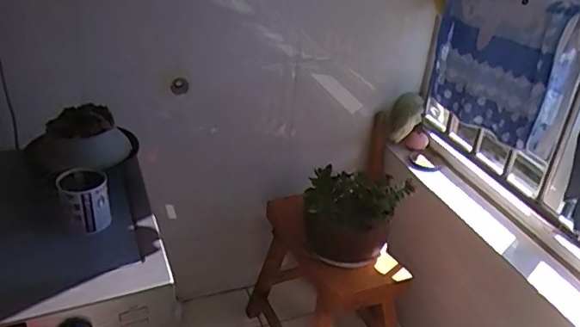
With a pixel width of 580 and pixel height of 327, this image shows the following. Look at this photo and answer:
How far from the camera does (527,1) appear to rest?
1189 millimetres

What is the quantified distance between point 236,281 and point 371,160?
26.97 inches

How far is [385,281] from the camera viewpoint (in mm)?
1383

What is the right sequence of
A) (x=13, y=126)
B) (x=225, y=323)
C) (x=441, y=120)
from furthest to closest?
(x=13, y=126) → (x=225, y=323) → (x=441, y=120)

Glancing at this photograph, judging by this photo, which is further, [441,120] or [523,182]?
[441,120]

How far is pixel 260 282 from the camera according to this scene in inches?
71.75

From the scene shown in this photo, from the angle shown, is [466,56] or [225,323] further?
[225,323]

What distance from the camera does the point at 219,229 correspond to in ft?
6.13

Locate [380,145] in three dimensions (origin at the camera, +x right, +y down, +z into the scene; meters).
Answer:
(0.299, -0.058, 1.754)

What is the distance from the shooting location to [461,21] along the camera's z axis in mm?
1384

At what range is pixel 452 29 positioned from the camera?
1.42m

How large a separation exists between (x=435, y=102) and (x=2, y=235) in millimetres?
1231

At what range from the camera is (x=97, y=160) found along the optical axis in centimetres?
94.4

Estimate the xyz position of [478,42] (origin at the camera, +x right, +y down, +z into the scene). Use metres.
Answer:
(0.475, -0.305, 1.343)

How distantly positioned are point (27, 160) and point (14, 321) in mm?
338

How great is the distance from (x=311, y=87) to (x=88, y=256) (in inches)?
38.65

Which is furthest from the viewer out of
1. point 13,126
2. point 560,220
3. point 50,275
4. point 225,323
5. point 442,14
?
point 13,126

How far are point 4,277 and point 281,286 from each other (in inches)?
42.71

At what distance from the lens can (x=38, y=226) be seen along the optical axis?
86.5cm

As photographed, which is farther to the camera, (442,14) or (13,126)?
(13,126)

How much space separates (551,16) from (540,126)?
256 mm

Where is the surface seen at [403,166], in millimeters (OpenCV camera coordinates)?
(371, 10, 1742)

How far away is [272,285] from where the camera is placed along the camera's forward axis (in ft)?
5.94
